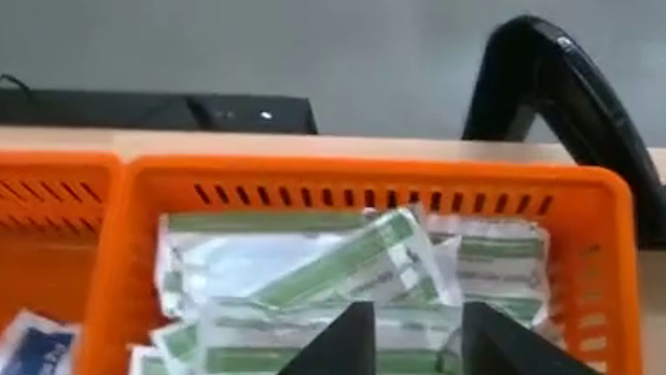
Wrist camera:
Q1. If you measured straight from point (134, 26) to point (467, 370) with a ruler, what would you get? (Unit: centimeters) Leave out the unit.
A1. 132.6

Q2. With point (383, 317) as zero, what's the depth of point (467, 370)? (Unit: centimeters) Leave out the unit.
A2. -5.8

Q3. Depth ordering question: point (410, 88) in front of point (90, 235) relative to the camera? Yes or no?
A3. No.

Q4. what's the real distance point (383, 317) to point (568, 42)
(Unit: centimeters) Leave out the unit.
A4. 10.9

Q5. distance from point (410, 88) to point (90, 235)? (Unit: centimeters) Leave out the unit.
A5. 100.7

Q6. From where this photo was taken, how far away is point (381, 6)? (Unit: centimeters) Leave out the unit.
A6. 125.4

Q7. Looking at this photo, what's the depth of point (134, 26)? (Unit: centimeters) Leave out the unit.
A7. 128.0

